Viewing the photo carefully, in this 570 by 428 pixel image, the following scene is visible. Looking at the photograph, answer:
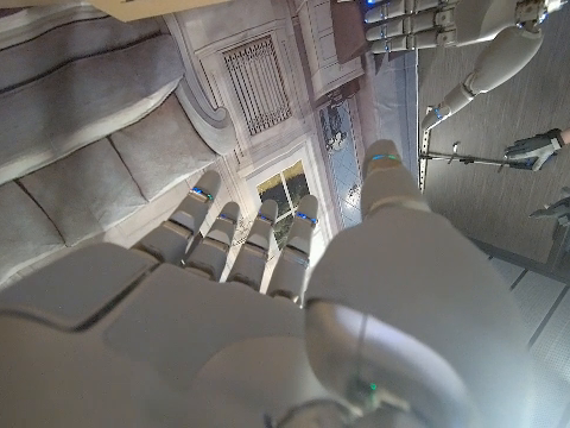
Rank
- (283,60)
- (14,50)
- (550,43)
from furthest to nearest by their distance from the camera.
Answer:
1. (550,43)
2. (283,60)
3. (14,50)

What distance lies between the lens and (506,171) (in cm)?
173.1

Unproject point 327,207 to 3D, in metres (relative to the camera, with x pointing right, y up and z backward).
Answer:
(0.146, 0.020, -0.916)

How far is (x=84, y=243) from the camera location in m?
0.560

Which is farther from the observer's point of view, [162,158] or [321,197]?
[321,197]

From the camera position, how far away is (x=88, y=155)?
0.516 m

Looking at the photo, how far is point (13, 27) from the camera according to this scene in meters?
0.449

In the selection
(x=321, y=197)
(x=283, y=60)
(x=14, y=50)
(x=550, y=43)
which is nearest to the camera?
(x=14, y=50)

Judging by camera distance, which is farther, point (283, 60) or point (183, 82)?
point (283, 60)

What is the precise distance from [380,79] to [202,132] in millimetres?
647

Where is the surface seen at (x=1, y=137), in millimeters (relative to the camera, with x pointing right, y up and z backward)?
(-508, 126, -478)

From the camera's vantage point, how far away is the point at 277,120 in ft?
2.409

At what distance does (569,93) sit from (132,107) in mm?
2432

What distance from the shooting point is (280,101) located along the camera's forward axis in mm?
726

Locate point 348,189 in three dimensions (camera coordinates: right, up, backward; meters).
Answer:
(0.228, 0.080, -0.949)

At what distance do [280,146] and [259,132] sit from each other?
76 mm

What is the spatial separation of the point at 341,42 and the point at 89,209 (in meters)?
0.778

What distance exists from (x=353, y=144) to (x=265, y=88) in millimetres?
369

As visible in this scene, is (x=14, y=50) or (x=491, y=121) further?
(x=491, y=121)

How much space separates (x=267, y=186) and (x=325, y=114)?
0.910ft

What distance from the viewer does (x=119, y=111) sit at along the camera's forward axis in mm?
520

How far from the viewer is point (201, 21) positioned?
0.585 meters

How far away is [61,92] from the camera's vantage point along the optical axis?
1.597 feet
